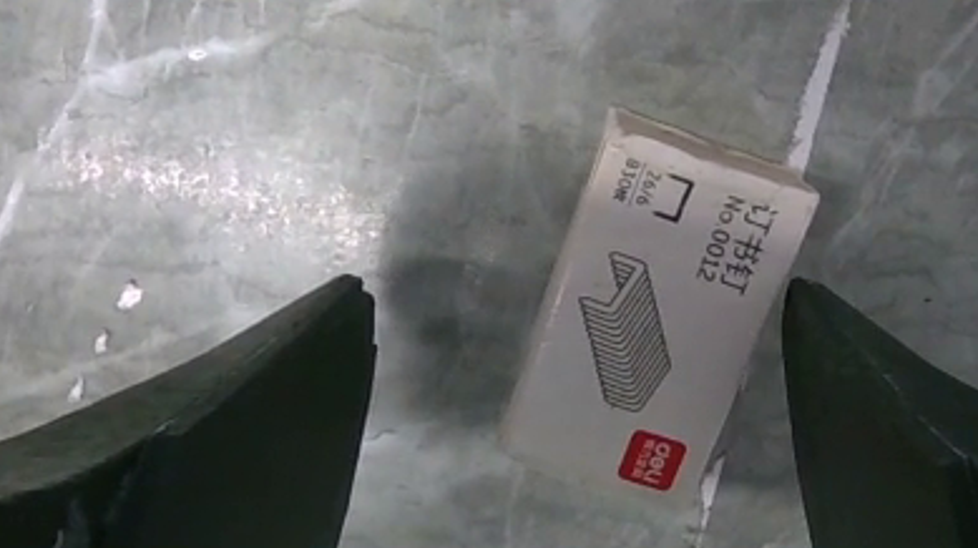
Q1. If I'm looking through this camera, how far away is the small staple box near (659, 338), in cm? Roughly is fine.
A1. 14 cm.

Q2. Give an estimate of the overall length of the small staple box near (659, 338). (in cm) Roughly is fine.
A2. 5 cm.

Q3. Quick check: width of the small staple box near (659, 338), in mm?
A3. 31 mm.

